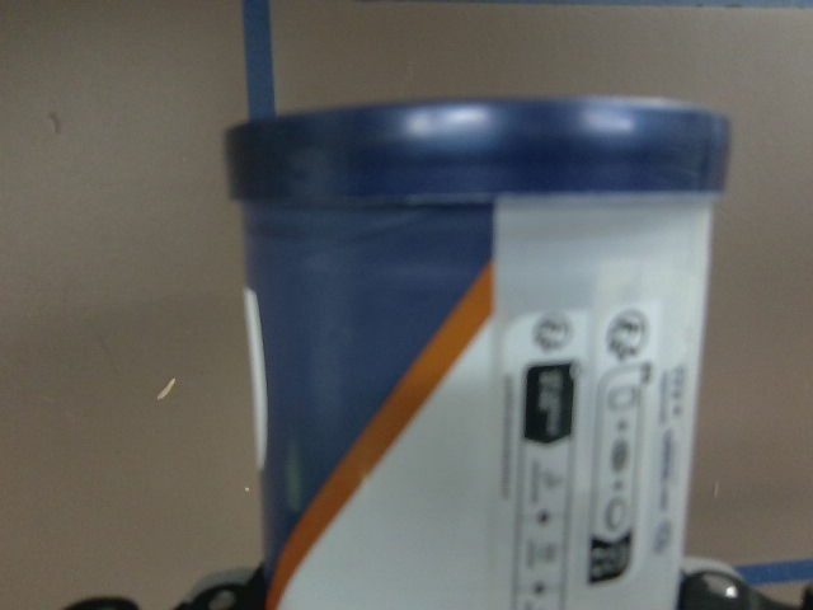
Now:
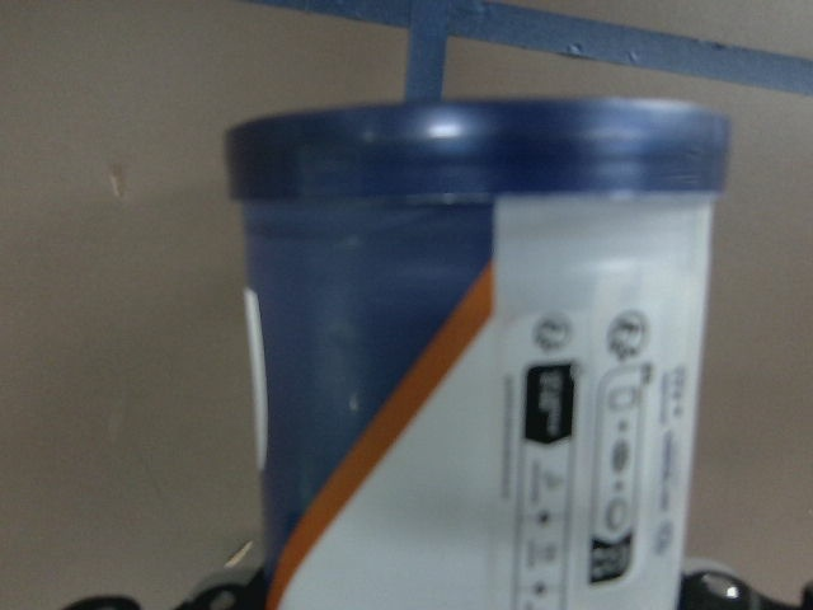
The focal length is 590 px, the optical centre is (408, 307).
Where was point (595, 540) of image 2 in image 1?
moved
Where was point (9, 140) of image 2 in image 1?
out of view
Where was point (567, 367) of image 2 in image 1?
moved
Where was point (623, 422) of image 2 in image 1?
moved
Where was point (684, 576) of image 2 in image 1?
on the gripper
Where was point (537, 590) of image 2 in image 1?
moved
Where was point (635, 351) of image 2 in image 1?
moved
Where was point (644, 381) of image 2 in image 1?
moved
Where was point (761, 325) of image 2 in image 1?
hidden
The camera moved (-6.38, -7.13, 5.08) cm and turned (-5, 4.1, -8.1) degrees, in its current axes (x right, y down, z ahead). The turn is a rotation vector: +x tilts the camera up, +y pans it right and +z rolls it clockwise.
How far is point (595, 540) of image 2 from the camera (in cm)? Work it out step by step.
In image 1: it moved, so can't triangulate
Estimated depth ~ 10.4 cm
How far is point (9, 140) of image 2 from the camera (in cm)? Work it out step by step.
In image 1: out of view, so can't triangulate
Estimated depth ~ 13.2 cm
